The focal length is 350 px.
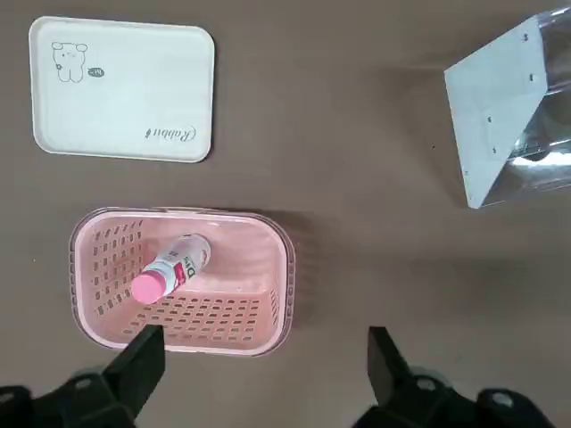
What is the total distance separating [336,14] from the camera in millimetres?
568

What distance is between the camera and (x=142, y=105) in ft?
1.94

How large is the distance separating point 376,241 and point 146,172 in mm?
427

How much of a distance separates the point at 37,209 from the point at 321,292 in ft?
1.77

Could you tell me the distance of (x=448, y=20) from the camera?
0.57 m

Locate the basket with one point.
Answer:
(276, 293)

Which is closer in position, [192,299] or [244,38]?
[244,38]

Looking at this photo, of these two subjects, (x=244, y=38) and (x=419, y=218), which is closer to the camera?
(x=244, y=38)

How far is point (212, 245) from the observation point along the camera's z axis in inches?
24.54

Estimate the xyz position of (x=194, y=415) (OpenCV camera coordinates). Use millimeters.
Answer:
(-182, 390, 678)

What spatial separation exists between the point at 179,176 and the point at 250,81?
0.20 metres

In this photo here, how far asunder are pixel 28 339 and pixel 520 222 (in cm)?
94.3

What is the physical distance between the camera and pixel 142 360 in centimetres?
11.9

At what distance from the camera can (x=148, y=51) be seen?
577mm

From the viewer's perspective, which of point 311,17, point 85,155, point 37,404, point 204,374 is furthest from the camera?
point 204,374

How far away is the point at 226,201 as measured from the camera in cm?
61.5

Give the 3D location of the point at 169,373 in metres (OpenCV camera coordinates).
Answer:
(-0.227, 0.299, 0.666)

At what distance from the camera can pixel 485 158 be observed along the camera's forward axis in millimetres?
518

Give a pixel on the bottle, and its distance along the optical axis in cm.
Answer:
[169, 268], 45.8 cm
